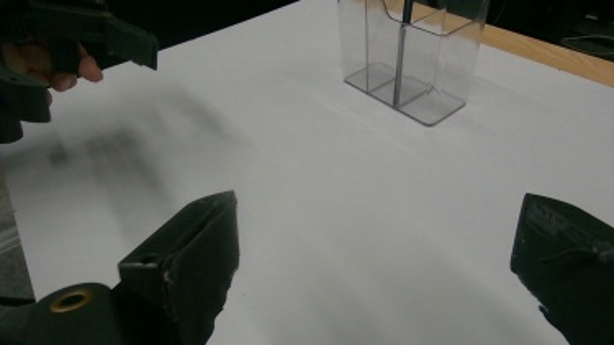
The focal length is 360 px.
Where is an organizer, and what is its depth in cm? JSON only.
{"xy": [418, 53], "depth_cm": 29.0}
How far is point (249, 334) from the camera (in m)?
0.21
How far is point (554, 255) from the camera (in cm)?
7.7
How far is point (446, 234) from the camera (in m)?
0.25
